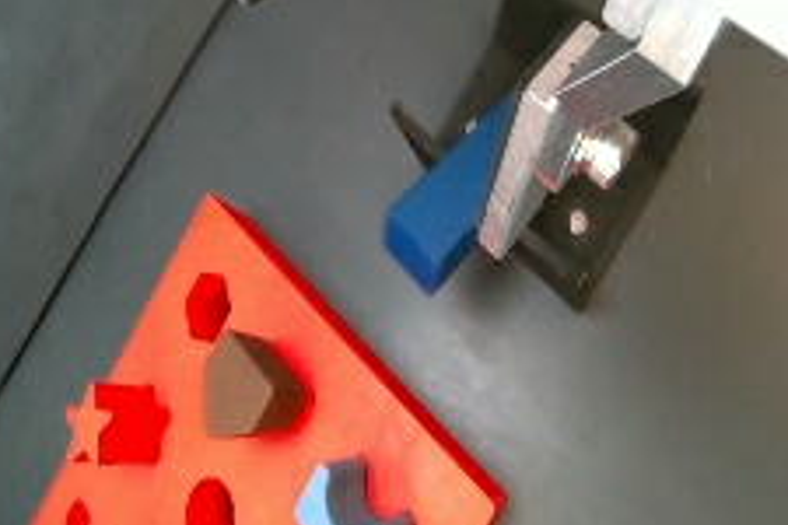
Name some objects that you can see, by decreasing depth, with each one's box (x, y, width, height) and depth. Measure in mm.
- red star block: [67, 382, 105, 84]; 310 mm
- brown pentagon block: [203, 332, 105, 106]; 276 mm
- blue block: [385, 98, 126, 196]; 251 mm

